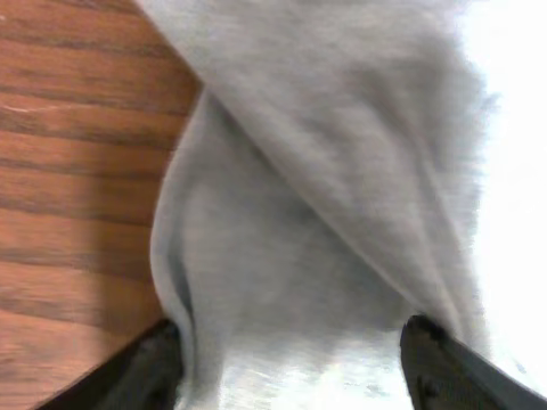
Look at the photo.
The scene depth at pixel column 212, row 40 is 8.7cm.
From the viewpoint of this photo, pixel column 482, row 139 is 8.9cm away.
The camera sees pixel column 460, row 301 at a depth of 9.3cm.
Relative to the camera, pixel column 372, row 113 sits at a depth of 8.8cm.
